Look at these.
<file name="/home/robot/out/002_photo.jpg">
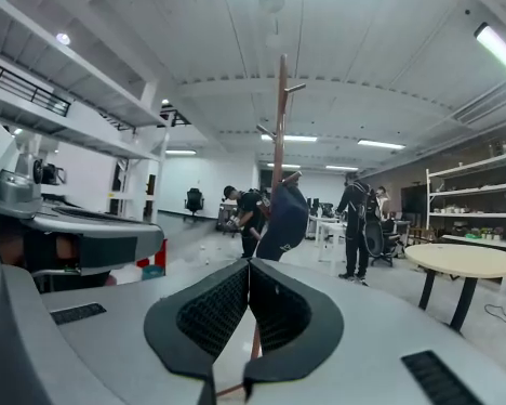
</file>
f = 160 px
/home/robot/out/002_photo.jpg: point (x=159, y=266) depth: 5.4 feet
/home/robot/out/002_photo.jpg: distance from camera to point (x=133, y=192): 5.7 feet
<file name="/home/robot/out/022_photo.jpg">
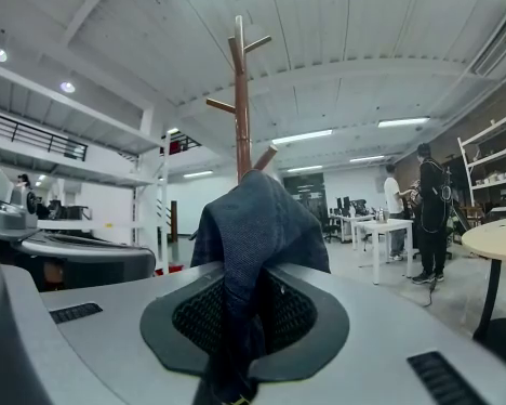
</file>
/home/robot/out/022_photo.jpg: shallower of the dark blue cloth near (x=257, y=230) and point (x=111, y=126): the dark blue cloth near (x=257, y=230)
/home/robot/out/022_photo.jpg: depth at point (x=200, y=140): 10.0 feet
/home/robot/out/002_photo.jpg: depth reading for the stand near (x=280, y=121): 1.8 feet
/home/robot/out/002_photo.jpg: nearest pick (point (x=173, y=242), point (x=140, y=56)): point (x=140, y=56)
